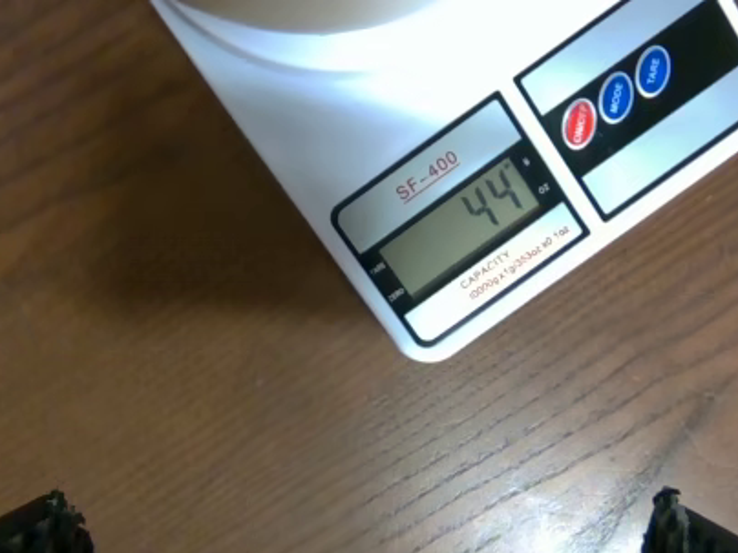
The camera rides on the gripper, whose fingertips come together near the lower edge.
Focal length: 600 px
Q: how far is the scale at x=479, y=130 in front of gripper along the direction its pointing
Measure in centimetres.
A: About 12.8 centimetres, forward only.
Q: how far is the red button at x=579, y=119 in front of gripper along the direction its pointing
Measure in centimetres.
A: About 13.1 centimetres, forward only.
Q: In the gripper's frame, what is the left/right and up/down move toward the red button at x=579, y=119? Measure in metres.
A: It's 0.069 metres right and 0.049 metres up.
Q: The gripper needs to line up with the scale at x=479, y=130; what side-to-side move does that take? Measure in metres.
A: Roughly 0.036 metres right.
